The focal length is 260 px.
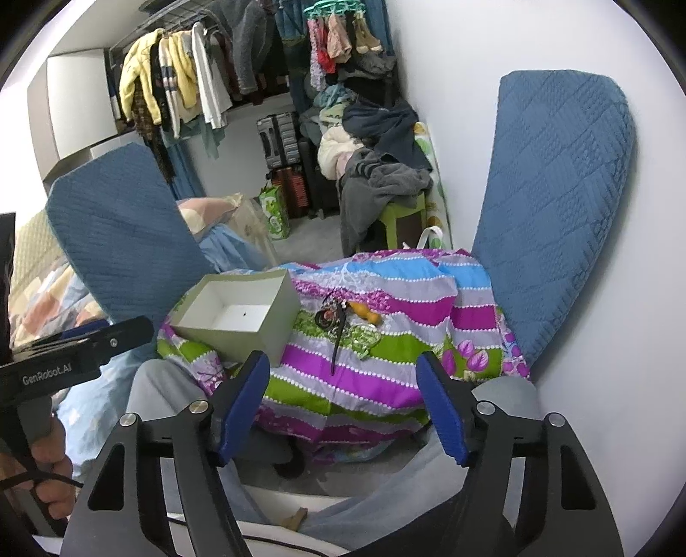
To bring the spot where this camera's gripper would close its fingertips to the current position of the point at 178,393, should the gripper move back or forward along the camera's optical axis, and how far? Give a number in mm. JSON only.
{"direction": "forward", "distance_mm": 212}

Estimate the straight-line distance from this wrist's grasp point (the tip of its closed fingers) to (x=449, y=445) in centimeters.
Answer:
7.0

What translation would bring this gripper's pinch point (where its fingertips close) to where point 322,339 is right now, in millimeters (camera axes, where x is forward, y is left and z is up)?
(388, 39, -70)

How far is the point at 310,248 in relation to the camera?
1.645 m

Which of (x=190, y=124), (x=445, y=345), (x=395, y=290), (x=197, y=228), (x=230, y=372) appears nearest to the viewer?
(x=445, y=345)

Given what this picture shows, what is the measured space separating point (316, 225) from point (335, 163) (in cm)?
60.4

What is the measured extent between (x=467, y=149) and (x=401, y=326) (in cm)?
57.5

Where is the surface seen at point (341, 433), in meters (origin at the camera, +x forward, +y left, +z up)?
(0.494, -0.001, -0.313)

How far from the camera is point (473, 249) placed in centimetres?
60.6

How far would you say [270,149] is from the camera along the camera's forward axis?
64.38 inches

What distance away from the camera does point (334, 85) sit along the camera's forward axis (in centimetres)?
134.2

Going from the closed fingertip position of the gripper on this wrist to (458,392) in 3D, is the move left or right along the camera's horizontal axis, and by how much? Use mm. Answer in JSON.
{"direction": "right", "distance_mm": 41}

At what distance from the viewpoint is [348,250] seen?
49.31 inches

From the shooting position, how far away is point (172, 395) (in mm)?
330

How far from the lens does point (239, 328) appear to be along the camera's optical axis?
591mm

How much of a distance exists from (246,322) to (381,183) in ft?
2.180

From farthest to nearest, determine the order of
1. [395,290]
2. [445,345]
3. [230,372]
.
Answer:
[395,290] → [230,372] → [445,345]

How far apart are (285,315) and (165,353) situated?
10.79 inches

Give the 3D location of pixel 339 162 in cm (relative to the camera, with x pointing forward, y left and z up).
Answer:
(128.3, 0.8, 64.7)

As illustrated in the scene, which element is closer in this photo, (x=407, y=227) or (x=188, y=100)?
(x=407, y=227)

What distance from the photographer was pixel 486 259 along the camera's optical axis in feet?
1.775

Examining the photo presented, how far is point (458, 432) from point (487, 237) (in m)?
0.569

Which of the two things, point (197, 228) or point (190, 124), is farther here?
point (190, 124)

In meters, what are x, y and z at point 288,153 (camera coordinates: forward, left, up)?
(1.665, 0.372, 0.928)

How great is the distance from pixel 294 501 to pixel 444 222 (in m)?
1.058

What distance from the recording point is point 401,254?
66.1cm

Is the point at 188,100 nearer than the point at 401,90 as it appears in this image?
Yes
